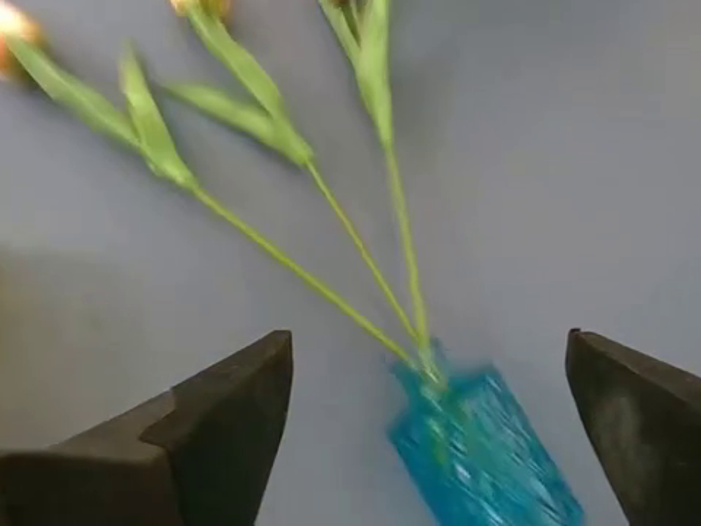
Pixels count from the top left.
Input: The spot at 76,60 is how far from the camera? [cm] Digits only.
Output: 28.0
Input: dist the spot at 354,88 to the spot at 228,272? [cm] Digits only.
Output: 13.3
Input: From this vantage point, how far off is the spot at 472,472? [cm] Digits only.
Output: 20.8
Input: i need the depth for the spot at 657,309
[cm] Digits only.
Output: 27.4
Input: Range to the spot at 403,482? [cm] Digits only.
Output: 24.7
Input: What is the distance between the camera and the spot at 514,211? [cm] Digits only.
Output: 28.0
